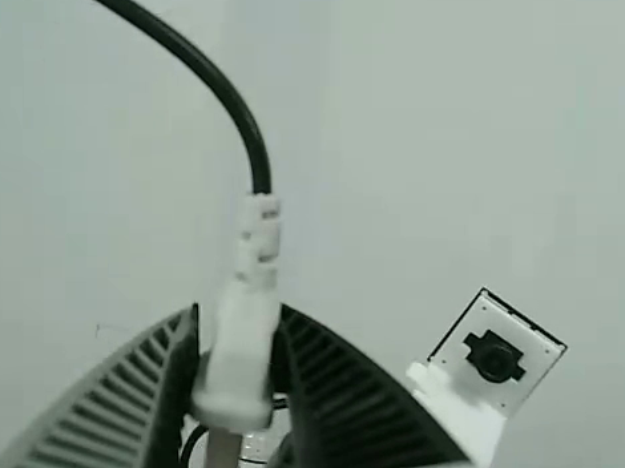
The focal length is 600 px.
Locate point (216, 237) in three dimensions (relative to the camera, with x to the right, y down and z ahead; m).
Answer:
(-0.100, 0.004, 0.619)

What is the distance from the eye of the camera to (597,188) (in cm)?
60.6

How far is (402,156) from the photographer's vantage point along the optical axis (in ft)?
1.991

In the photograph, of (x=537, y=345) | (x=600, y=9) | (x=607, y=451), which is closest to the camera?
(x=537, y=345)

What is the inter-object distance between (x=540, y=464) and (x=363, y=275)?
0.276m

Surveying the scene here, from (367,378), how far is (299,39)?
1.727ft

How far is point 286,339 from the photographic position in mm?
113

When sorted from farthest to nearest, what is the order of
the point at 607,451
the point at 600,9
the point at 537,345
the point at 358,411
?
the point at 607,451 > the point at 600,9 > the point at 537,345 > the point at 358,411

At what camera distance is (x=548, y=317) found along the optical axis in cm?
63.3

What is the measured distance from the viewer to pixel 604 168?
0.602 meters

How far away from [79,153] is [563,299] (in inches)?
20.29

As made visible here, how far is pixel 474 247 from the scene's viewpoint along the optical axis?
62.1 cm

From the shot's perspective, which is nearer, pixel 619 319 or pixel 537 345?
pixel 537 345

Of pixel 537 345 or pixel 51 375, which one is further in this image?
pixel 51 375

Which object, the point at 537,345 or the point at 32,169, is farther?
the point at 32,169

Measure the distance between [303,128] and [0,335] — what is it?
1.284 ft

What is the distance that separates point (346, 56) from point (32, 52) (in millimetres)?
314

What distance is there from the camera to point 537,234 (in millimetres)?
617

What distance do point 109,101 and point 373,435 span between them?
57.1cm

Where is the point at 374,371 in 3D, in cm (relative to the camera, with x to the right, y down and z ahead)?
(1.0, 2.3, 10.4)

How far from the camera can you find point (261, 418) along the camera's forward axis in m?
0.110

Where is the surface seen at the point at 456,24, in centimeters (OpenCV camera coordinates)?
(13.8, -20.1, 58.0)

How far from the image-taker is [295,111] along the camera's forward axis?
1.957ft
